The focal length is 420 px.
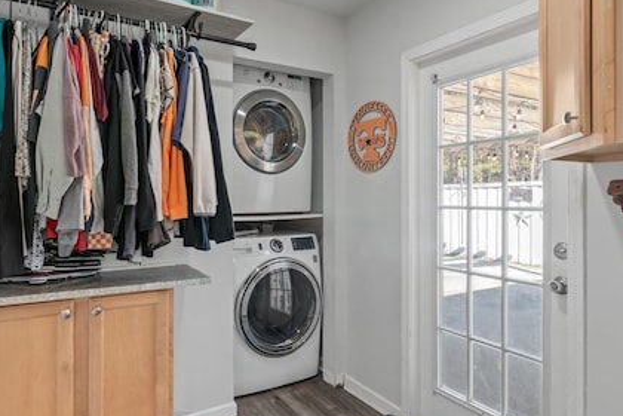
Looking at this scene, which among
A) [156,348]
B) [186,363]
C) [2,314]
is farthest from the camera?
[186,363]

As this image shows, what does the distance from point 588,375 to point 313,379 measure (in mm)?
1737

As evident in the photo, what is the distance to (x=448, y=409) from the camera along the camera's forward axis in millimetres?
2267

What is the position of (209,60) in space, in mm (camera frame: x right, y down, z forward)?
(-569, -815, 2267)

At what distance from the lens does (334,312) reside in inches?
113

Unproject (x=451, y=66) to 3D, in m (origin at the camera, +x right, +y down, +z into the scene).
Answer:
(0.71, -0.73, 2.21)

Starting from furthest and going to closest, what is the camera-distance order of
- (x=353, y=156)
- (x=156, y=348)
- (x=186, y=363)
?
(x=353, y=156), (x=186, y=363), (x=156, y=348)

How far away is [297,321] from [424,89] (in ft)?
5.43

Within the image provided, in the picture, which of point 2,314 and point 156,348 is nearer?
point 2,314

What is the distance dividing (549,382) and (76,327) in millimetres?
1957

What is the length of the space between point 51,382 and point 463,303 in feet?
6.24

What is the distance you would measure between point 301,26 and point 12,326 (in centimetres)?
223

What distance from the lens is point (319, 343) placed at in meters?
2.97

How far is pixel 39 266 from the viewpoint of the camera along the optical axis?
1530 millimetres

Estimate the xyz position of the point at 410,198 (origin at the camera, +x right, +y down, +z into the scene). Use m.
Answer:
(0.53, -0.05, 2.35)

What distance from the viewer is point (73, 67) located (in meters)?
1.49

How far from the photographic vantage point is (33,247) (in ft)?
4.88

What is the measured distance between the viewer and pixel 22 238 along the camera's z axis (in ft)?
4.71

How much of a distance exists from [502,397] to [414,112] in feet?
4.84

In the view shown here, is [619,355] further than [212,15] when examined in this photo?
No

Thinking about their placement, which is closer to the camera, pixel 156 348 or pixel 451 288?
pixel 156 348

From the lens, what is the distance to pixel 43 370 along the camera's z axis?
5.06 ft

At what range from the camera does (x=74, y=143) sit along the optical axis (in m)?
1.42
